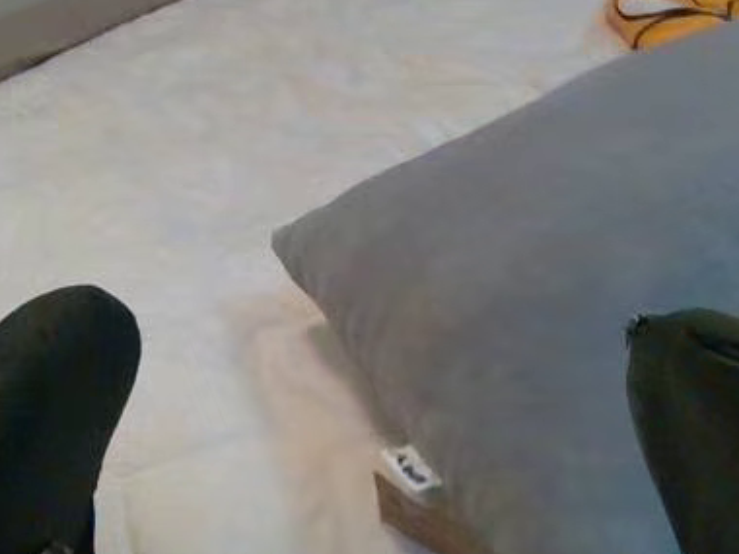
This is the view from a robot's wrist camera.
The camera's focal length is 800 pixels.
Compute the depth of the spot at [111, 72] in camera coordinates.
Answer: ~99.4 cm.
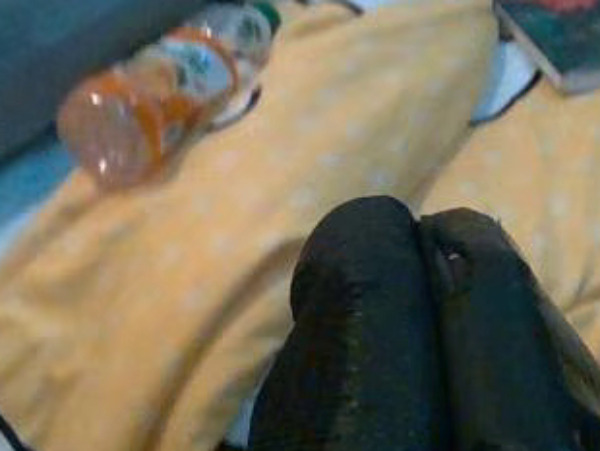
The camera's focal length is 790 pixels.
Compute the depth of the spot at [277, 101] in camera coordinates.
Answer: ~42.7 cm.
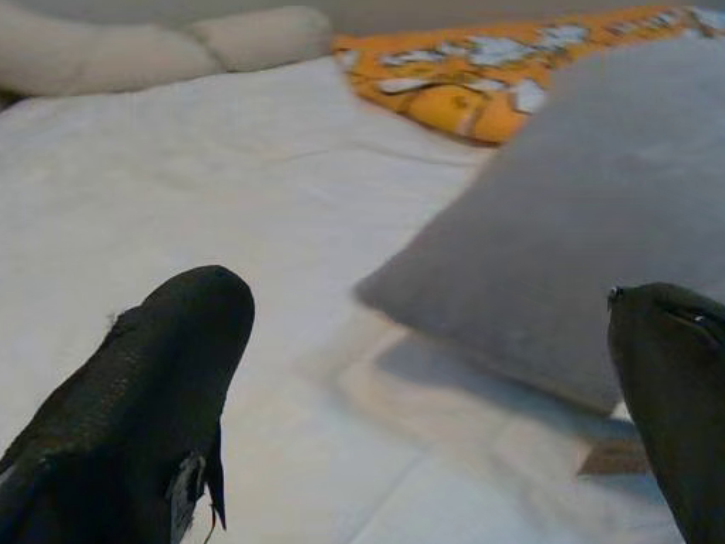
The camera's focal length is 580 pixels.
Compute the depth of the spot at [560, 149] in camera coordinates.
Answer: ~37.0 cm.
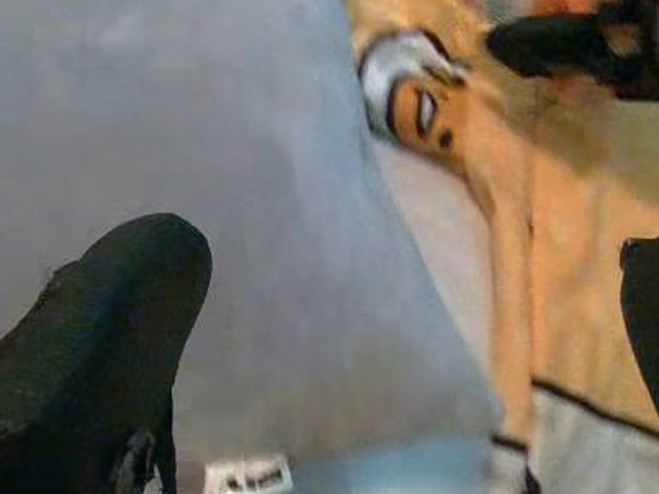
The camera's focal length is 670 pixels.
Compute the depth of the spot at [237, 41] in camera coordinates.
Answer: ~23.8 cm.
